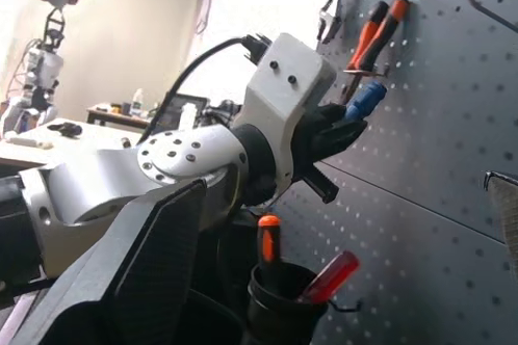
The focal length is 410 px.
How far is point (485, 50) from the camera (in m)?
0.32
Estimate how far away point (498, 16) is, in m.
0.31
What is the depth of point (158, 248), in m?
0.08
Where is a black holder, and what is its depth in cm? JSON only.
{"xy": [282, 323], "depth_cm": 37.7}
